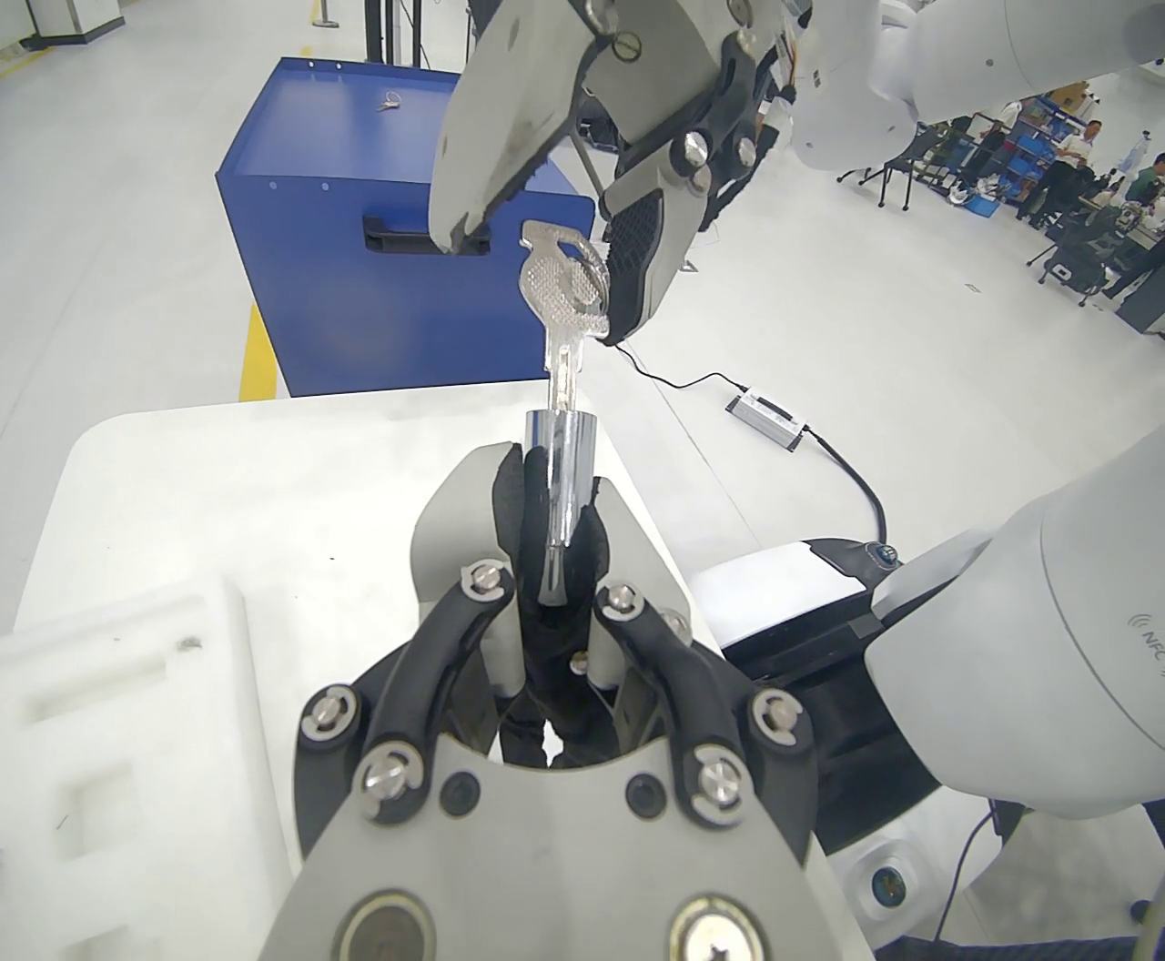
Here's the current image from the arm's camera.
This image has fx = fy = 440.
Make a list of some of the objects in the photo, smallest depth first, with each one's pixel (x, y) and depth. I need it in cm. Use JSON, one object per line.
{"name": "blue metal cabinet", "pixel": [323, 184], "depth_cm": 43.4}
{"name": "silver power adapter", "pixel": [756, 411], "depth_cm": 164.6}

